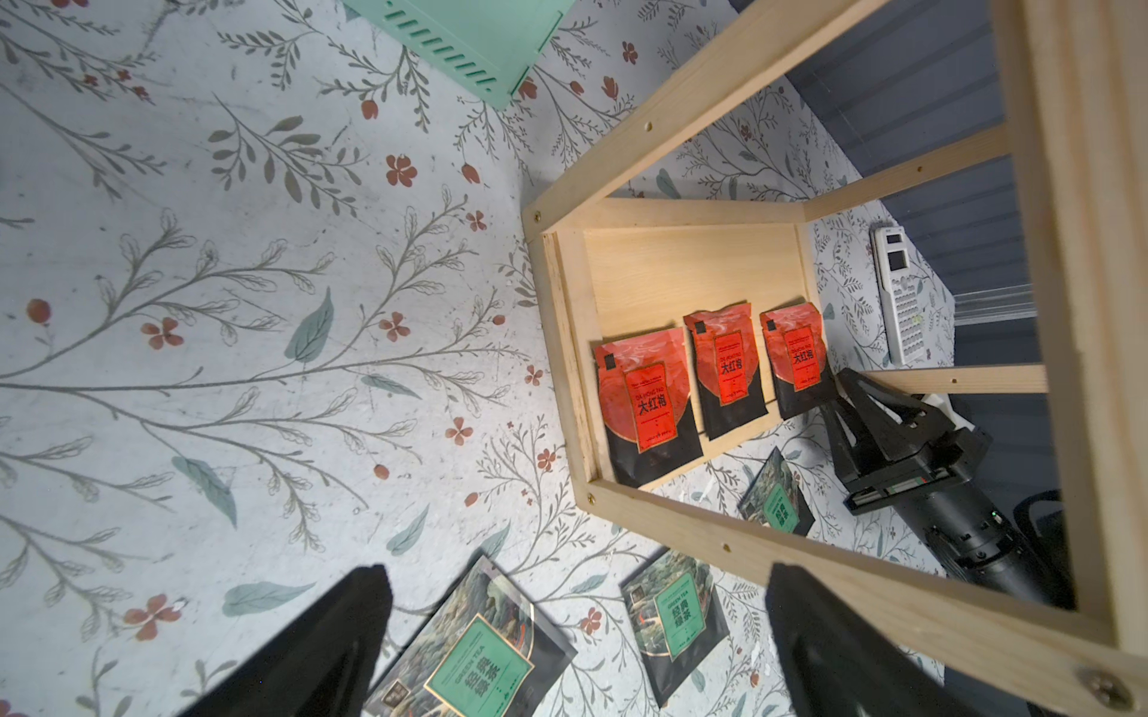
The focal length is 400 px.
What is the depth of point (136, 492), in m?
0.156
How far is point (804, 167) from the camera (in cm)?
45.0
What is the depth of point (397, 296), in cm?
21.2
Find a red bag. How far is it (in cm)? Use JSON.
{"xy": [643, 374], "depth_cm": 26.5}
